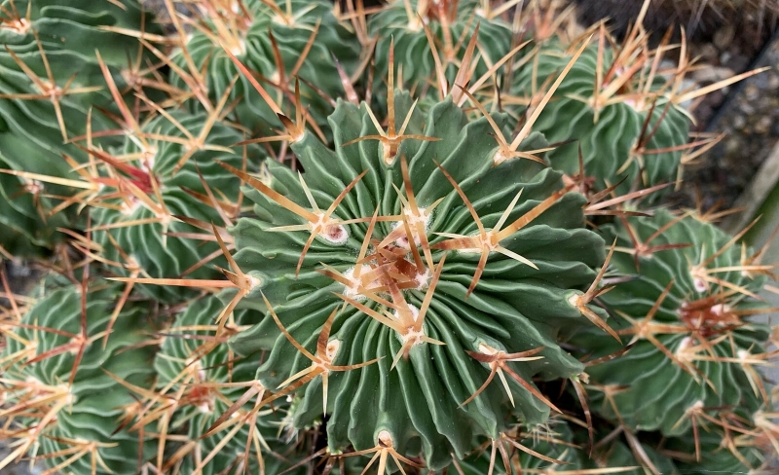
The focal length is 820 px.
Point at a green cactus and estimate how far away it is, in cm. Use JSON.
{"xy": [675, 324], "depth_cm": 22.2}
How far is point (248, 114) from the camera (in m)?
0.24
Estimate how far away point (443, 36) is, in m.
0.25
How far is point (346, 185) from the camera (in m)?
0.19
